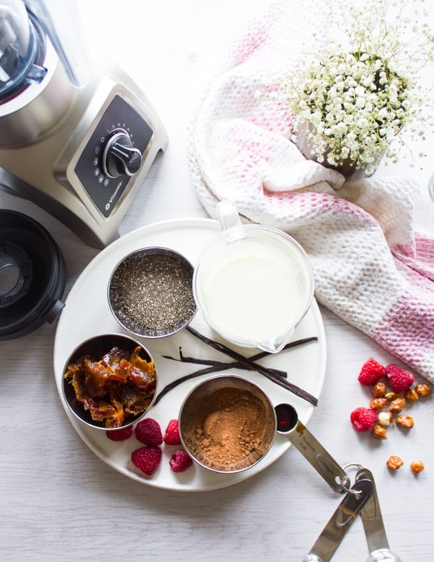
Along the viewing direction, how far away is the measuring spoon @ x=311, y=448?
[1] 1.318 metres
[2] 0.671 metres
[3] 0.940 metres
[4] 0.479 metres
[2] 0.671 metres
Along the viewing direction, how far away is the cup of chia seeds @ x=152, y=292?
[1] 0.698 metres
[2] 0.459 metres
[1] 0.698 metres
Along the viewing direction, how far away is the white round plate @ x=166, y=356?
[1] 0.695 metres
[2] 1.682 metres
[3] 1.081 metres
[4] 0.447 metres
[1] 0.695 metres
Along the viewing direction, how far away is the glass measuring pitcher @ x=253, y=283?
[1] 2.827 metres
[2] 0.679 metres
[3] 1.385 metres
[2] 0.679 metres
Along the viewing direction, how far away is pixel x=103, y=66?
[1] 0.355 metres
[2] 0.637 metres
[2] 0.637 metres
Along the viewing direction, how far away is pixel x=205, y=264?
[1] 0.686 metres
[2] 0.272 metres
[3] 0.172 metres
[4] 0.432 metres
[1] 0.686 metres
